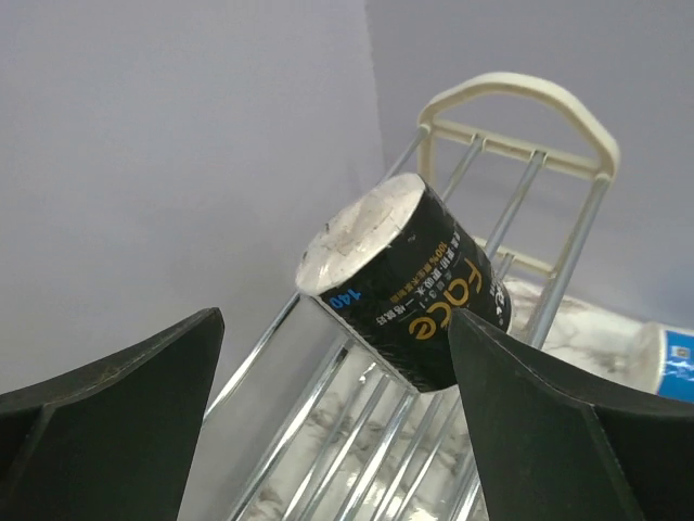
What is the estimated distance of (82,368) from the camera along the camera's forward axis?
9.3cm

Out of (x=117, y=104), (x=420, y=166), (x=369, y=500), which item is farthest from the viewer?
(x=369, y=500)

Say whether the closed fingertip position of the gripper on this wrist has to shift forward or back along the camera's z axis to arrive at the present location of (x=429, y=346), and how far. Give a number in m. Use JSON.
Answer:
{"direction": "forward", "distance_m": 0.088}

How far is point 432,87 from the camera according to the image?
1.709 ft

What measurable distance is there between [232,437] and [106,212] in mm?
371

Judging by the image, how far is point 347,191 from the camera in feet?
1.956

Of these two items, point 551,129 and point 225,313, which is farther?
point 551,129

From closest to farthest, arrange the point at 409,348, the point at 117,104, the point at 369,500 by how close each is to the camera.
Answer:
the point at 409,348 → the point at 117,104 → the point at 369,500

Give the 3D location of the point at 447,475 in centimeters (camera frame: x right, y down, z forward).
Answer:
(13.0, 28.1, 56.5)

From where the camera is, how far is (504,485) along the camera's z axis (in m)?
0.098

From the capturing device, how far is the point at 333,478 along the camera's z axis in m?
0.571

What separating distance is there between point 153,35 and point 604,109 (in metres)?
0.428

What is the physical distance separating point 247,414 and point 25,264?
0.372m

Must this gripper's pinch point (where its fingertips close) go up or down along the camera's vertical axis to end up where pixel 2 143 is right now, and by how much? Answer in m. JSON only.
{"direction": "up", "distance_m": 0.084}

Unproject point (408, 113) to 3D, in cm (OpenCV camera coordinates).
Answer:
(7.9, -20.5, 57.1)

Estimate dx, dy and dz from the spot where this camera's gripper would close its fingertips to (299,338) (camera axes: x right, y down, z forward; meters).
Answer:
(-0.067, 0.088, 0.476)

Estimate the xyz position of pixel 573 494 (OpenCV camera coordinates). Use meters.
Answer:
(0.037, 0.038, 0.069)

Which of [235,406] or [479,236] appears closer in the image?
[235,406]

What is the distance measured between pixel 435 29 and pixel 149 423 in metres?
0.487

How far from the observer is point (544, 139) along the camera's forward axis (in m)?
0.497

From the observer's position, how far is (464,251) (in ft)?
0.783

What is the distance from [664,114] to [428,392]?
1.245 feet

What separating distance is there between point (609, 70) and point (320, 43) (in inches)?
11.30

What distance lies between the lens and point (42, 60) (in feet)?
0.753

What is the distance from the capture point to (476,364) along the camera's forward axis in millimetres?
119

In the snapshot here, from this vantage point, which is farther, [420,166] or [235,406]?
[235,406]

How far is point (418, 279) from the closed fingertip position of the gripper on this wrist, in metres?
0.084
